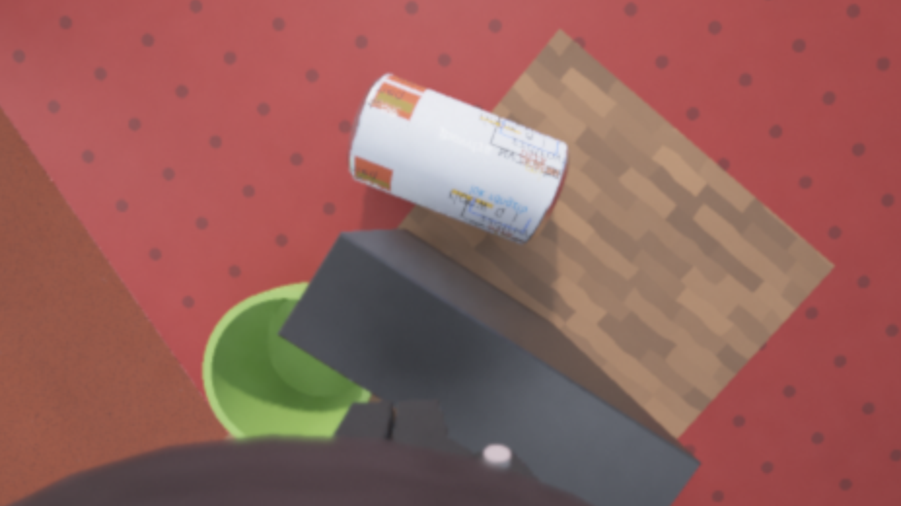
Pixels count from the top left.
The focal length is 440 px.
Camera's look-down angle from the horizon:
87°
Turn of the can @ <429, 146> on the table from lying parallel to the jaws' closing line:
23°
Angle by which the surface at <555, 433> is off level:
0°
